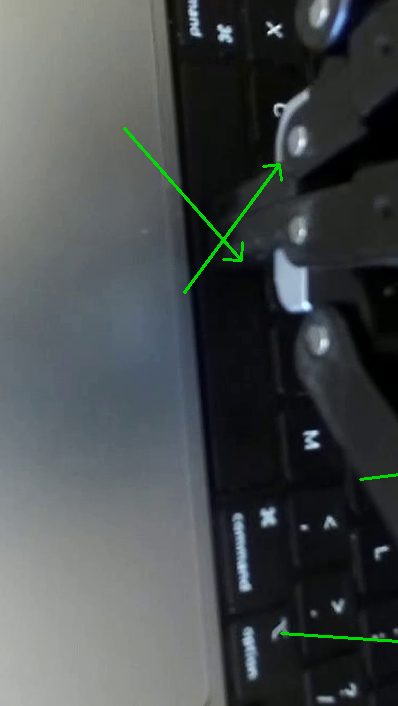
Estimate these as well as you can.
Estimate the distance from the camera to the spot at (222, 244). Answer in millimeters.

Around 162 millimetres.

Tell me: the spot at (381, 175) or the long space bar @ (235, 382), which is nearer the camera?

The spot at (381, 175).

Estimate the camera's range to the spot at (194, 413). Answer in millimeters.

Around 162 millimetres.

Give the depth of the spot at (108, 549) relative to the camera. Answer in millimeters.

Around 148 millimetres.

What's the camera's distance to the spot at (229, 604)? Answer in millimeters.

Around 162 millimetres.

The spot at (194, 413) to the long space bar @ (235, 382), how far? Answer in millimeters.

Around 13 millimetres.

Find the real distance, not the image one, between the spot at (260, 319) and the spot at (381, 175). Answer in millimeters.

Around 77 millimetres.

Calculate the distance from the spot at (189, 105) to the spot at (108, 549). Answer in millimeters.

Around 94 millimetres.

